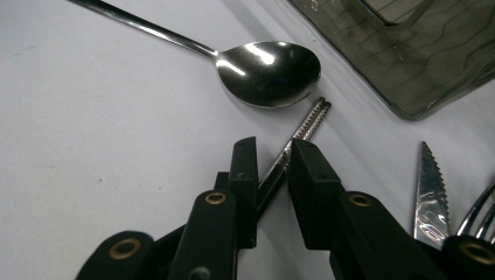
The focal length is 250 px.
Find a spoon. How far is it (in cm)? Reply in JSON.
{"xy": [269, 72], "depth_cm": 9.3}
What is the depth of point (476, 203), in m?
0.111
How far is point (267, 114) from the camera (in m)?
0.121
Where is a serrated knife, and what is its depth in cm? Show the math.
Position in the image: (430, 193)
Edge pixels: (416, 196), (446, 196)
Span in the image = 446 − 416 = 30 px
Physical span ≈ 1.3 cm
Distance from the camera = focal length × physical span ÷ span in the image = 250 × 1.3 ÷ 30 = 10.8 cm
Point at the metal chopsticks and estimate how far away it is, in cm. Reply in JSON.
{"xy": [304, 132], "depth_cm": 11.8}
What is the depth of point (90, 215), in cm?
10.3
